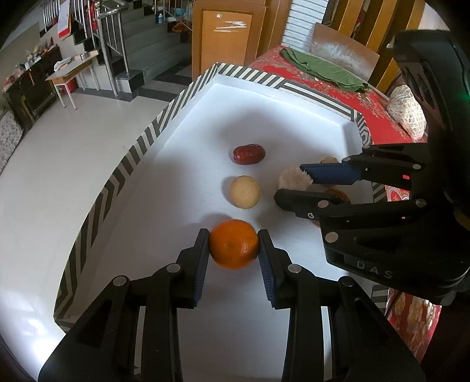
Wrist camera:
[request] What is the longest measurement of the dark red date-like fruit at column 248, row 154? No need to be exact. Write numbers in words.
[reply] three centimetres
[request] To grasp the dark red date-like fruit at column 248, row 154, what opening width is needed? No need to be exact. Write numbers in words.
[reply] two centimetres
[request] The green cloth at column 309, row 64 to the dark red date-like fruit at column 248, row 154, how far? No need to be exact. Write numbers in words.
[reply] thirty-seven centimetres
